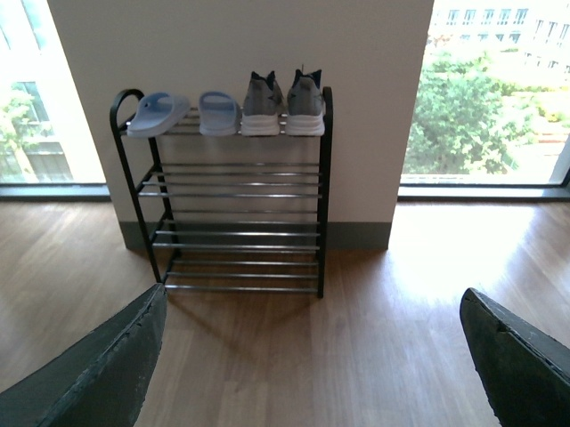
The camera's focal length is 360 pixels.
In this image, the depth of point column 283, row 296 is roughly 105 cm.
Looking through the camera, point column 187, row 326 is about 96 cm away.
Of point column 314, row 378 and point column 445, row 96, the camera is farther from point column 445, row 96.
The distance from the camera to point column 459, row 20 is 125 cm.
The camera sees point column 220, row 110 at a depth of 77 cm.
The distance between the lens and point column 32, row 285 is 109 cm.
